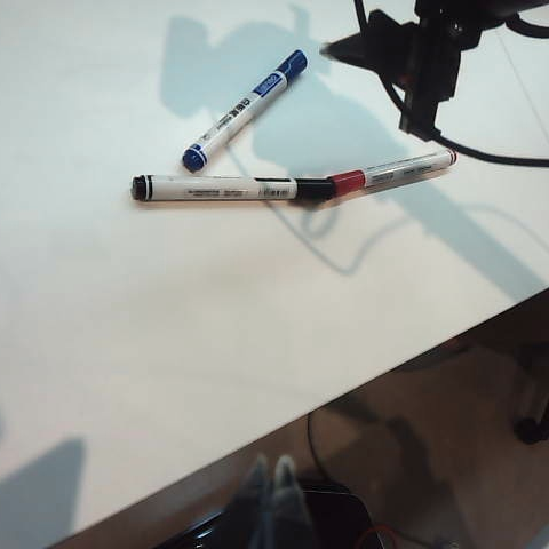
[request] Is the red-capped marker at (398,172) positioned to the left or right of the gripper in this frame? Answer in JSON.
[reply] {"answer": "right"}
[request] The black-capped marker at (222,189): nearer than 61 centimetres to the end effector's fingertips? Answer in JSON.
[reply] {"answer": true}
[request] Tell me the sideways distance I'd have to cover to line up with the blue-capped marker at (246,109). Measure in cm. Answer in JSON. Count right as positive.
[reply] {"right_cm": -4.9}
